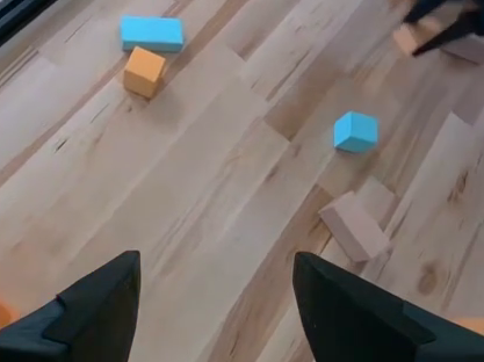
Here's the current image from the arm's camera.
Left/right direction to push the plain tan block at 355,230 to the orange block at 146,63: left.
The answer for where the plain tan block at 355,230 is vertically in the image relative to the orange block at 146,63 is down.
In image terms, the vertical direction the plain tan block at 355,230 must move to reach the teal block at 154,34 is up.
Carrying the teal block at 154,34 to the plain tan block at 355,230 means a horizontal move to the right in the frame.
